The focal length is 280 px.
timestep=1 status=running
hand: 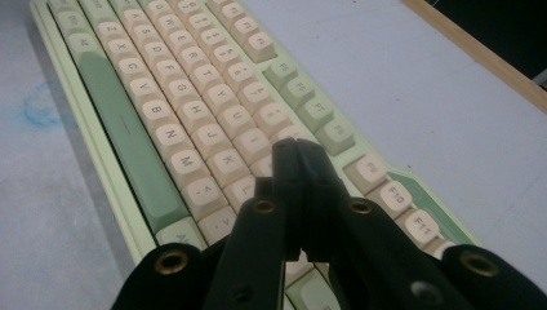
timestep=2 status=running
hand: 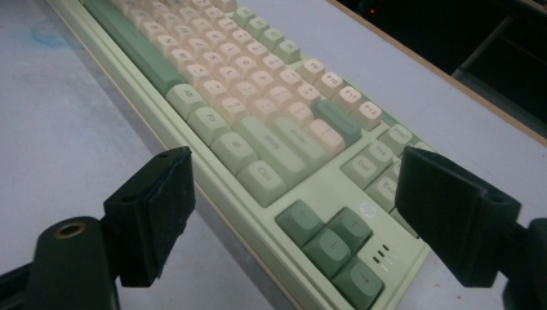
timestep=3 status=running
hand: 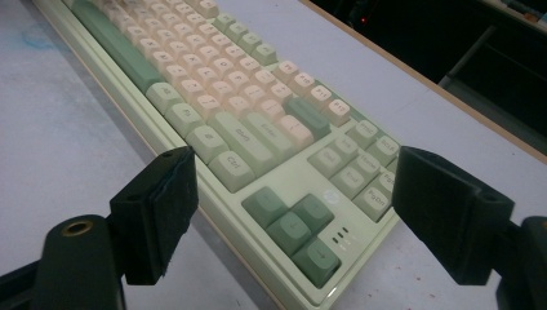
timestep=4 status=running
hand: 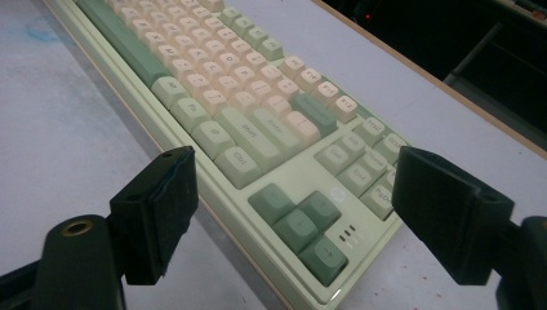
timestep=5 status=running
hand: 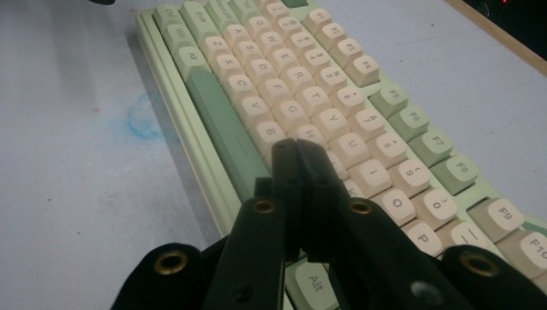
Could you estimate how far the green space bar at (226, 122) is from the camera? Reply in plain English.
The distance from the camera to the green space bar at (226, 122) is 0.15 m.
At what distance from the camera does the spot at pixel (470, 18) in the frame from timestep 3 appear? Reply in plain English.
The spot at pixel (470, 18) in the frame from timestep 3 sits 1.33 m from the camera.
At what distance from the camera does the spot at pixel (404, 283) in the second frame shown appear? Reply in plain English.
The spot at pixel (404, 283) in the second frame shown is at a depth of 0.14 m.
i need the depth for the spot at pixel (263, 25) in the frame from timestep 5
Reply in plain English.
The spot at pixel (263, 25) in the frame from timestep 5 has a depth from the camera of 0.20 m.
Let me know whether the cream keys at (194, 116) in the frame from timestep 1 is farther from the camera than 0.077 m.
Yep
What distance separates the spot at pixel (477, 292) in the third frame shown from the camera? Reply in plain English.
Along the camera's viewing axis, the spot at pixel (477, 292) in the third frame shown is 0.19 m out.
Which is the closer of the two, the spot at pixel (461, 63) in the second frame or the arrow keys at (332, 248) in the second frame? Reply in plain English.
The nearer to the camera, of the spot at pixel (461, 63) in the second frame and the arrow keys at (332, 248) in the second frame, is the arrow keys at (332, 248) in the second frame.
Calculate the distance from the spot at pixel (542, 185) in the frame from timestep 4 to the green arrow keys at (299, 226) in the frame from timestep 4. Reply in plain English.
Measured in 3D, the distance from the spot at pixel (542, 185) in the frame from timestep 4 to the green arrow keys at (299, 226) in the frame from timestep 4 is 0.33 m.
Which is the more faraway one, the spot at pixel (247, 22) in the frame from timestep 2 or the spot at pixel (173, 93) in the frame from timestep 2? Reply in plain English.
Measured from the camera, the farther of the spot at pixel (247, 22) in the frame from timestep 2 and the spot at pixel (173, 93) in the frame from timestep 2 is the spot at pixel (247, 22) in the frame from timestep 2.
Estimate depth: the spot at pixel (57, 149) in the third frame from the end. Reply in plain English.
Relative to the camera, the spot at pixel (57, 149) in the third frame from the end sits at a depth of 0.16 m.
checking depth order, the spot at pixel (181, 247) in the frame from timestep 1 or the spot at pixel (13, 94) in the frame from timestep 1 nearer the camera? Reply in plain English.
Between the spot at pixel (181, 247) in the frame from timestep 1 and the spot at pixel (13, 94) in the frame from timestep 1, the one more in the foreground is the spot at pixel (181, 247) in the frame from timestep 1.
